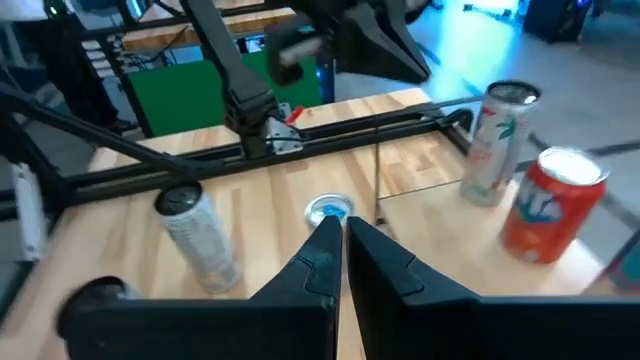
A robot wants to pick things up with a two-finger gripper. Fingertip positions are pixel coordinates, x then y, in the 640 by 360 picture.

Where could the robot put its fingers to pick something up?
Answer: [[155, 232], [220, 200]]

